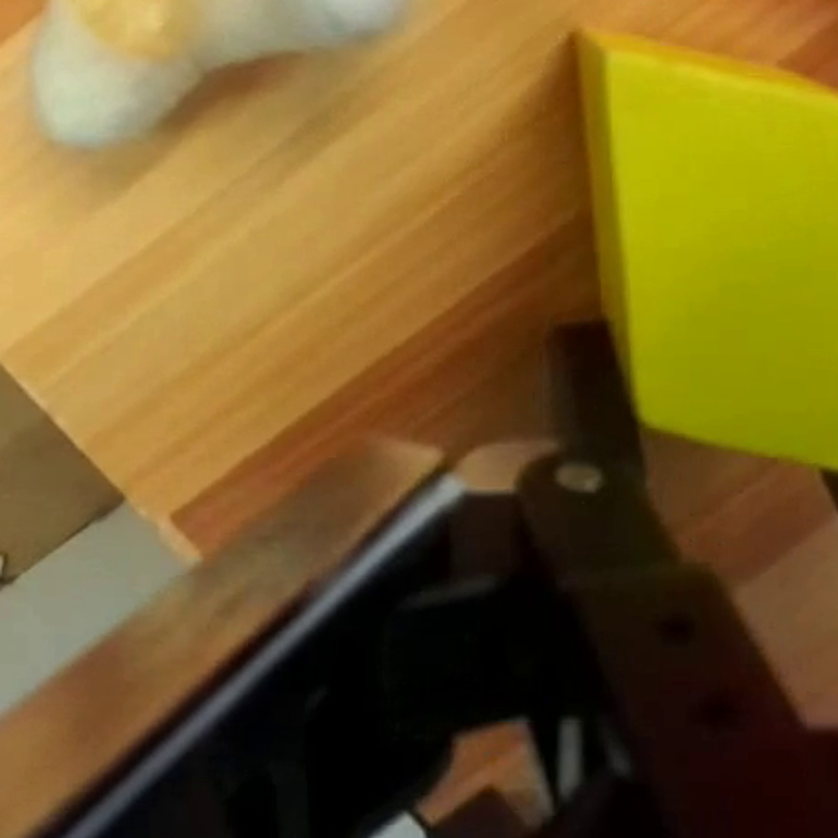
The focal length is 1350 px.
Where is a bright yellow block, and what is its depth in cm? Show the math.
Location: (752, 250)
Edge pixels: (730, 62), (748, 453)
Span in pixels = √((748 - 730)² + (453 - 62)²) = 391 px
Actual span ≈ 4.2 cm
Depth = focal length × actual span / span in pixels = 1350 × 4.2 / 391 = 14.5 cm
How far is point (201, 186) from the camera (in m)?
0.17
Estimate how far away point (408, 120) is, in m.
0.17
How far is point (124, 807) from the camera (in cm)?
8.4
